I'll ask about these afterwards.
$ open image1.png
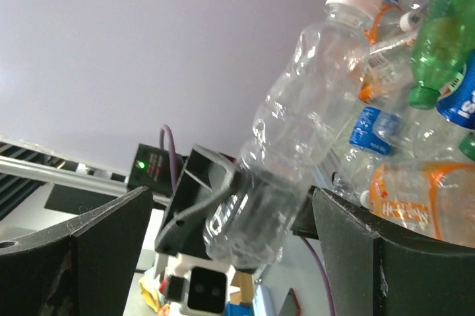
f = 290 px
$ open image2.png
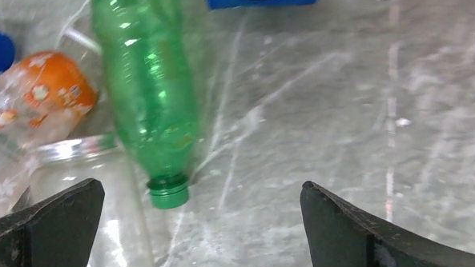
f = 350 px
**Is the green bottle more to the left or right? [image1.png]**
Right.

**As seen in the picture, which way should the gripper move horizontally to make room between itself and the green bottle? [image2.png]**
Right.

